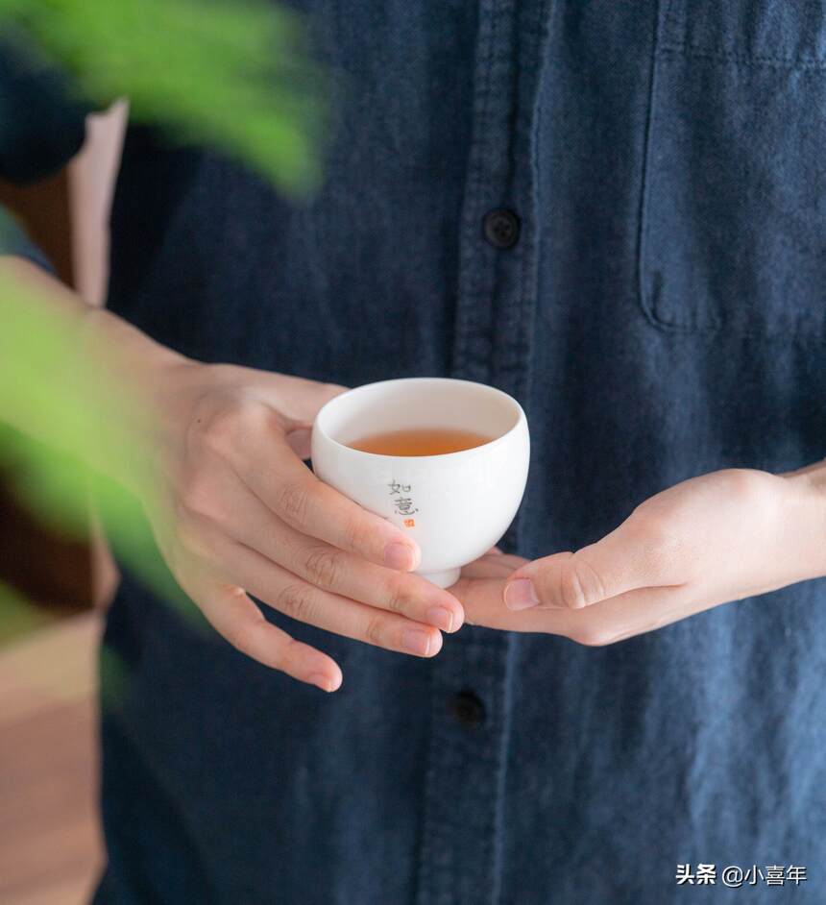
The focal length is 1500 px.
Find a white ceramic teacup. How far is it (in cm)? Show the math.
Pixel: (428, 481)
Opposite edges: (323, 406), (515, 512)
Size in pixels = sqrt((515 - 323)^2 + (512 - 406)^2) = 219 px
Real size ≈ 7.4 cm
Depth = focal length * real size / size in pixels = 1500 * 7.4 / 219 = 50.7 cm
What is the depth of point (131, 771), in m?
0.723
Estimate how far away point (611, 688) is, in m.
0.634
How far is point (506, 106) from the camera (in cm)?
58.7
